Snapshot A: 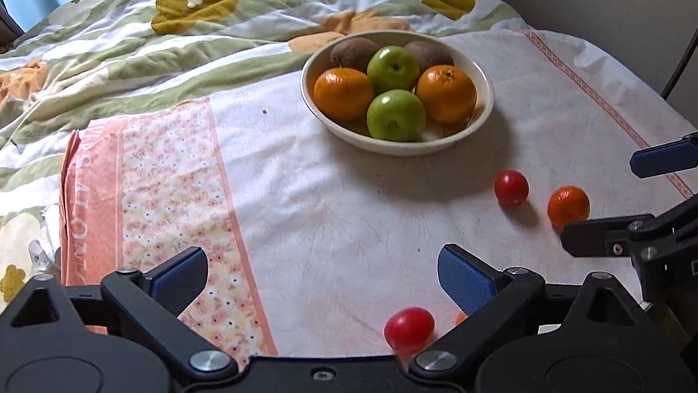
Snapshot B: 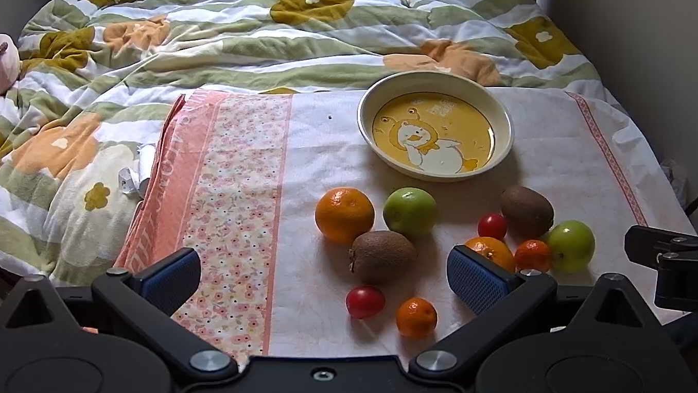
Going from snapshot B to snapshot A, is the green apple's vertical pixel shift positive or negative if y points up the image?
positive

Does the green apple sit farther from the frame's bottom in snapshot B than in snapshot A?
no

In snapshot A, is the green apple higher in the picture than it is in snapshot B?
yes

